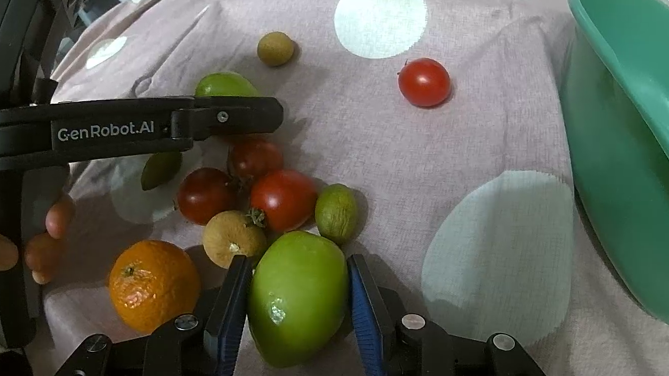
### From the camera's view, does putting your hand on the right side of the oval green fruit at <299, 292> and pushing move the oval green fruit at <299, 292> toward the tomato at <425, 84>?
no

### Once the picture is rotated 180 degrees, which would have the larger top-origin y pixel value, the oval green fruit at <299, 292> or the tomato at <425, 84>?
the tomato

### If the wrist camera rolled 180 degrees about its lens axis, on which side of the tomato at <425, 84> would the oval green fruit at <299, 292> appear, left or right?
right

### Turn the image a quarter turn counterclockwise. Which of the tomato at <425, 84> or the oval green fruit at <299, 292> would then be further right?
the oval green fruit

